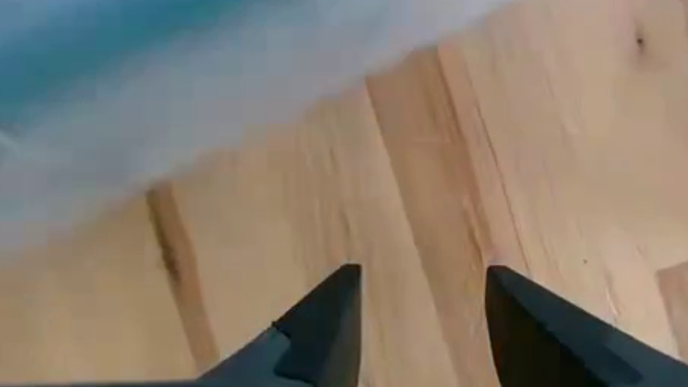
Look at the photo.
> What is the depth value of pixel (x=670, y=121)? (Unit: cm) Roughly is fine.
18 centimetres
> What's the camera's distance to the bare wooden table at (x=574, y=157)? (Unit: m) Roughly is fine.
0.18 metres
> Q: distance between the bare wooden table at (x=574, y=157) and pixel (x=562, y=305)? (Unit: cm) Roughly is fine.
12 centimetres
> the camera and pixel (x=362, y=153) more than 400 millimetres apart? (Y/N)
N
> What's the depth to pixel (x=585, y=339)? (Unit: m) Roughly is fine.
0.07 metres
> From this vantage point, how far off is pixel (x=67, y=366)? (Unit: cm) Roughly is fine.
17 centimetres
